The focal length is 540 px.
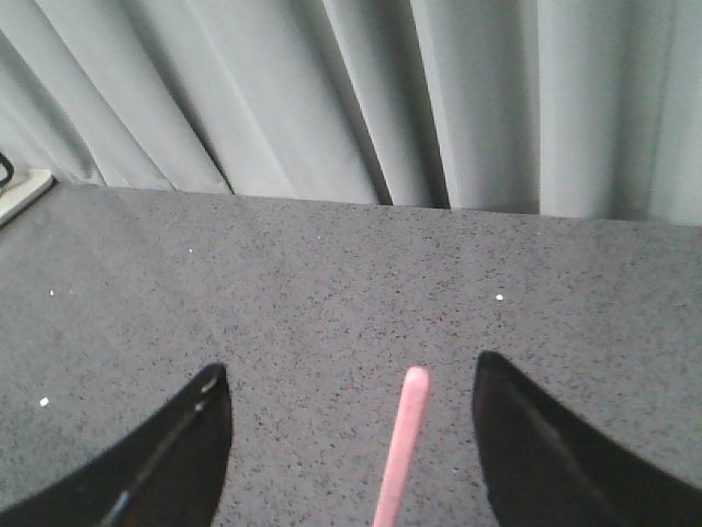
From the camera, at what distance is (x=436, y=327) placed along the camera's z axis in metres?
0.42

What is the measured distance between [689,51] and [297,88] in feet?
1.00

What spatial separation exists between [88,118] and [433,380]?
528 mm

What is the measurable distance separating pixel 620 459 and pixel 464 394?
12.24 inches

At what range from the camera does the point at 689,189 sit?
43.2 centimetres

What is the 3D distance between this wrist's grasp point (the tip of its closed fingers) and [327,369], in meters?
0.31

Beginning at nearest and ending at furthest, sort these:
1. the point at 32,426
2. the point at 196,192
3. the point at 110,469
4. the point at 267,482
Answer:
the point at 110,469
the point at 267,482
the point at 32,426
the point at 196,192

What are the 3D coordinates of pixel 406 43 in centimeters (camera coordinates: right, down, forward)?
(5.0, -17.6, 46.1)

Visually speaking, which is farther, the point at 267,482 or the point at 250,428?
the point at 250,428

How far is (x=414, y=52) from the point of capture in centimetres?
46.4

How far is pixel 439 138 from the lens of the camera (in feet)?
1.62

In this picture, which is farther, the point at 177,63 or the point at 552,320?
the point at 177,63

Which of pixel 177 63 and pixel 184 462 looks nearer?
pixel 184 462

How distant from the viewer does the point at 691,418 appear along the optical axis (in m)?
0.32

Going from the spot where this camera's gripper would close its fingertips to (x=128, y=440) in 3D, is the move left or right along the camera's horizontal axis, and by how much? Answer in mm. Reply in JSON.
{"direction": "left", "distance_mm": 36}

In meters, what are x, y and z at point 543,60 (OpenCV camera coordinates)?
(0.140, -0.135, 0.389)

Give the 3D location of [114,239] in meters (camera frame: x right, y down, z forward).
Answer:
(-0.282, -0.013, 0.659)

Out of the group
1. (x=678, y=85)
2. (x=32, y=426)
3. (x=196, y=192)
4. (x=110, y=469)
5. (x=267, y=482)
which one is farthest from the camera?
(x=196, y=192)

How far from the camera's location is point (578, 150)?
0.43m

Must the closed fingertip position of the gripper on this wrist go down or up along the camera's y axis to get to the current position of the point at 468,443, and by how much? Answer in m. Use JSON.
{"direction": "down", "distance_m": 0.091}

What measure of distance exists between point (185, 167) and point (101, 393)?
28.9 centimetres

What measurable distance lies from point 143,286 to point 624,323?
454mm

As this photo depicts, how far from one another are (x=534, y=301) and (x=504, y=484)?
0.34 m

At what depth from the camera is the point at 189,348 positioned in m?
0.48

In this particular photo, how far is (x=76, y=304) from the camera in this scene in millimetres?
582

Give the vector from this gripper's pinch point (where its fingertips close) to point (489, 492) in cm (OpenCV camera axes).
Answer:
(2.5, 1.5, -1.0)

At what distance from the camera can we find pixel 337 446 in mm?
371
